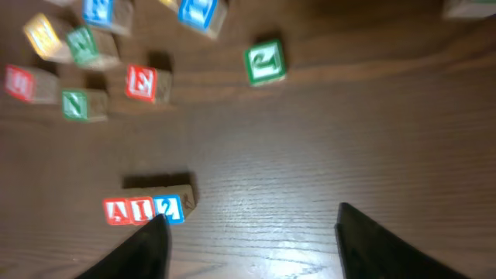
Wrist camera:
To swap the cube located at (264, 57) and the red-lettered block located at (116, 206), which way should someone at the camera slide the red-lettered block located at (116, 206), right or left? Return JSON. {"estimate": "right"}
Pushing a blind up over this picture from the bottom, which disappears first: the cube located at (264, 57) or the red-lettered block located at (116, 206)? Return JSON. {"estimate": "the red-lettered block"}
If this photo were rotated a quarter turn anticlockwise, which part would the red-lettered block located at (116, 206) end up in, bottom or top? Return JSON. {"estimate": "bottom"}
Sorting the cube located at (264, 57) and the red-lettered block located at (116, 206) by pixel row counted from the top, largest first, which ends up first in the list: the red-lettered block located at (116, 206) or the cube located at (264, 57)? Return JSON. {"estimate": "the red-lettered block"}
